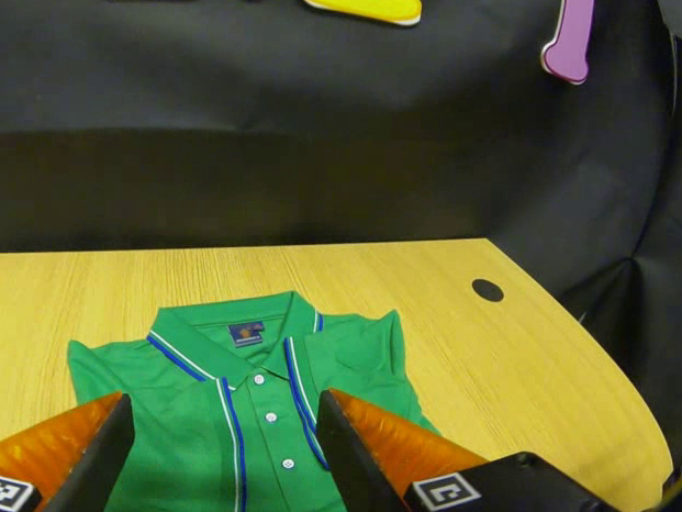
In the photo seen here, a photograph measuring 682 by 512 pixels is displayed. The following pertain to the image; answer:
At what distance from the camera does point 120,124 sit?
25.7 centimetres

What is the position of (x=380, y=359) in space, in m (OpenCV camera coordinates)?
(0.040, 0.105, 0.307)

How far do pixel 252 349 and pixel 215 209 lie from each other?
0.611 ft

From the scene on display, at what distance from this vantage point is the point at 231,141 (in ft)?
1.057

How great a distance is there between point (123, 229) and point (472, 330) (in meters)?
0.425

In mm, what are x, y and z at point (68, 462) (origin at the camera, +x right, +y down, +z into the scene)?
(-74, 71, 63)

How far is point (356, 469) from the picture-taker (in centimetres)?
9.6

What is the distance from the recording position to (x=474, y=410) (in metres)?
0.283

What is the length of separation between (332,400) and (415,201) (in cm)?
39.1

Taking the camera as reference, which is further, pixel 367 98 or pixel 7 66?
pixel 367 98

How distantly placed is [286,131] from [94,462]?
348 millimetres

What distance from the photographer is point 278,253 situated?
43.0 cm

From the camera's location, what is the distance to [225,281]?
14.32 inches

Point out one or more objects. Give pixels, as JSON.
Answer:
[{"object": "green polo shirt", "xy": [245, 437]}]

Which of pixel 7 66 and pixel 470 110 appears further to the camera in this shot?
pixel 470 110

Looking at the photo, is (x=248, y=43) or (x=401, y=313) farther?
(x=401, y=313)

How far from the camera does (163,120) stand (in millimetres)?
274

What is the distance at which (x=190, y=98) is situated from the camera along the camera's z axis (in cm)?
27.0
